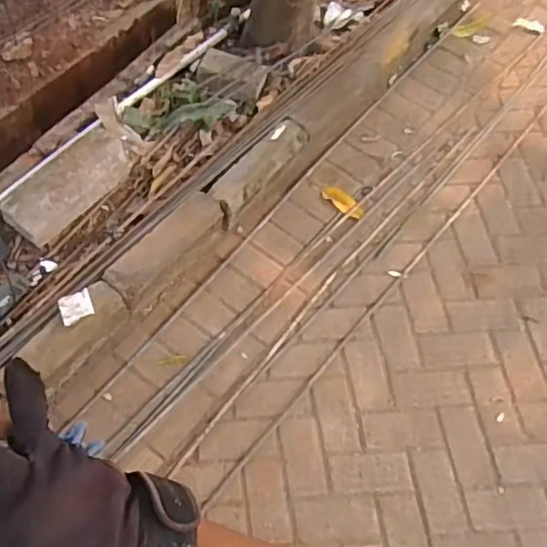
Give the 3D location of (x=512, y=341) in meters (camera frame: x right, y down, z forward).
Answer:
(0.637, 0.196, 1.737)

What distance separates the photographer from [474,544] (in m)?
1.421

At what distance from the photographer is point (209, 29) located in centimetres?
205.6

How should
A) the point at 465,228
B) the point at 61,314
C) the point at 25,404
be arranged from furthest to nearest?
the point at 465,228, the point at 61,314, the point at 25,404

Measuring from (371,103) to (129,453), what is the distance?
4.536ft

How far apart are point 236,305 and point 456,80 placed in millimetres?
1168

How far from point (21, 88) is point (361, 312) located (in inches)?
57.40

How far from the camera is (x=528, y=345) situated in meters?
1.740

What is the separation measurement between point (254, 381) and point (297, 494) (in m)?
0.305

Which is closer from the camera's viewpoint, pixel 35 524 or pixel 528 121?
pixel 35 524

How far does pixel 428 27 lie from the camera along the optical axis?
2231 millimetres

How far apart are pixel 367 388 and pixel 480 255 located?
55.9 centimetres

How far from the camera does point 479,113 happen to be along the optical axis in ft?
7.092

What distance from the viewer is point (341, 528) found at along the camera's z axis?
1.407 metres

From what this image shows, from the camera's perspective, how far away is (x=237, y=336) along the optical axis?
1.639 metres

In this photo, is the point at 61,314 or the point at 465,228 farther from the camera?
the point at 465,228

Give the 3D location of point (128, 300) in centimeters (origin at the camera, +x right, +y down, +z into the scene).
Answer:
(-38.7, 7.6, 153.8)

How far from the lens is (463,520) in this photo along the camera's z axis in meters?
1.453

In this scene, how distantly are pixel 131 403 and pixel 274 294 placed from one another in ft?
1.654

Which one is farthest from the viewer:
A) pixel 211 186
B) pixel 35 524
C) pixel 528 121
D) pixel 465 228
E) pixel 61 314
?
pixel 528 121

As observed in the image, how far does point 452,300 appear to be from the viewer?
1781 mm

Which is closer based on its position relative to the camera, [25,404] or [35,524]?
[35,524]

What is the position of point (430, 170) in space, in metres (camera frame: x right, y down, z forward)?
(0.476, -0.313, 2.016)
